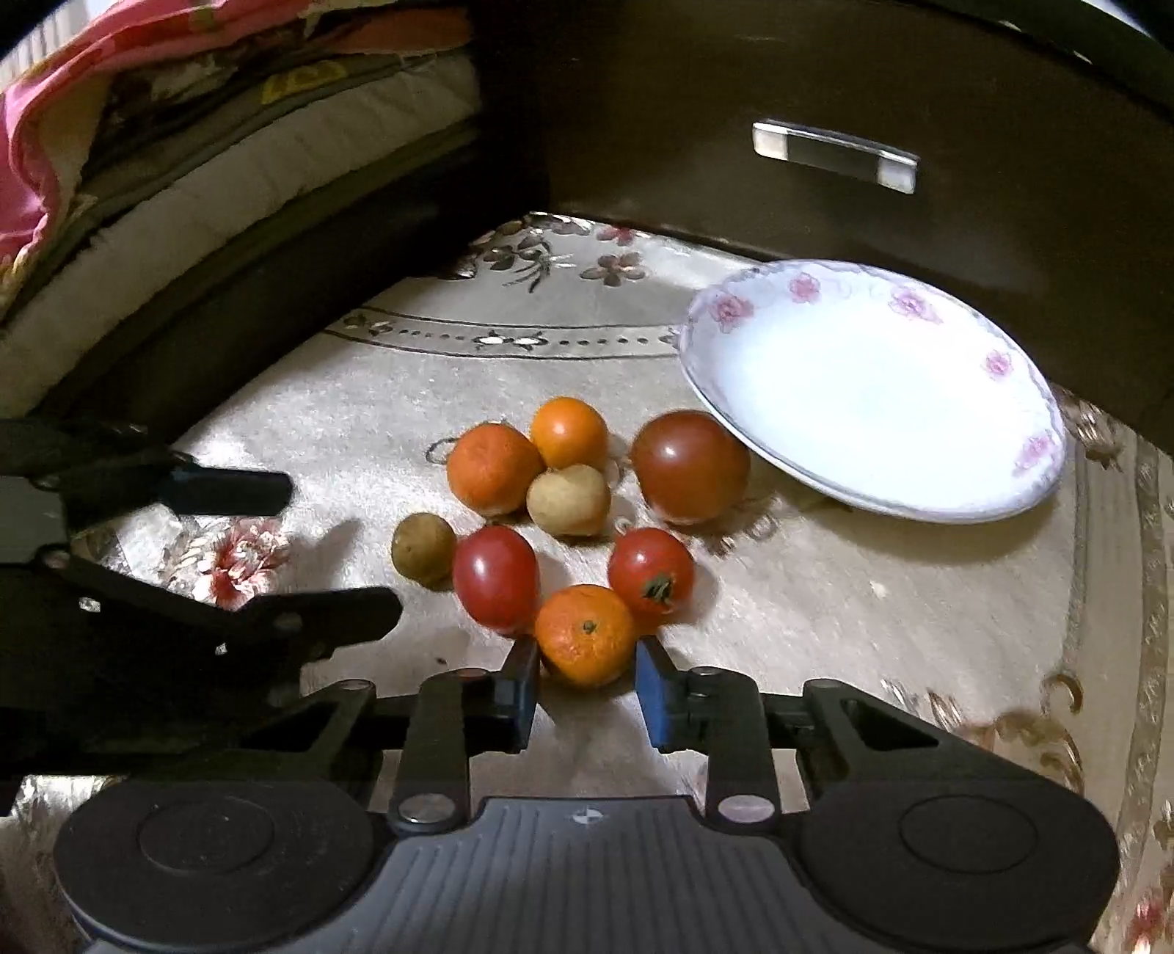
1. i wonder if the dark reddish-brown round fruit near (690, 468) is wider than 50 mm
(yes/no)
no
2. How far away does the floral brocade cloth near (1025, 634) sit from the point where this was shot?
150 mm
3. Which one is closer to the lens, the metal handle or the dark reddish-brown round fruit near (690, 468), in this image?
the dark reddish-brown round fruit
